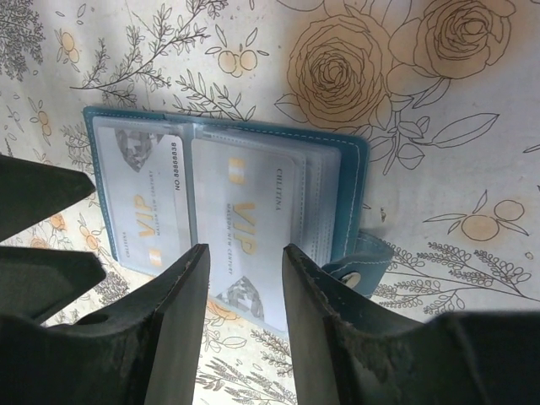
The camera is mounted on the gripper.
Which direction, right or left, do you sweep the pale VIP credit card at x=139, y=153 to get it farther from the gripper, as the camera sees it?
left
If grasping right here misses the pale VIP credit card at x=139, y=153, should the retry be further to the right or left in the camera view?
left
